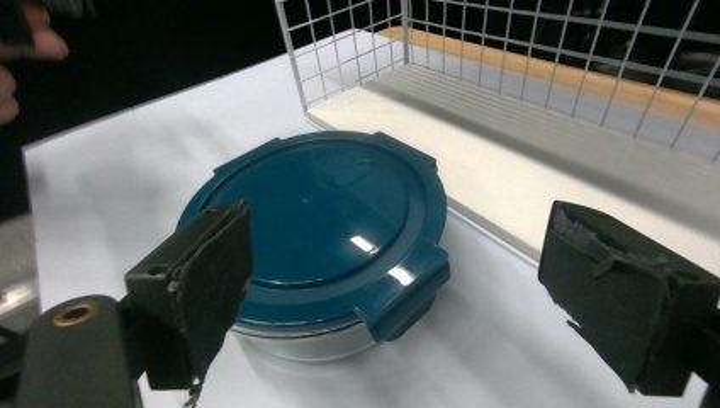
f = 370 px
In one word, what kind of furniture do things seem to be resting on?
Table

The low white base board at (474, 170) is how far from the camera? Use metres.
0.291

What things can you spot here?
I can see a round lidded container, a wire grid on a pale board, two dark gripper jaws, a white tabletop and part of a hand.

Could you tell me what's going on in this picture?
A round container with a dark teal lid sits on a white surface, between two dark, worn gripper jaws. Behind it is a pale base board with a wire grid standing around it. The background is mostly dark, and part of a person's hand shows at the upper left.

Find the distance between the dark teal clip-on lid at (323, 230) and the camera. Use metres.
0.183

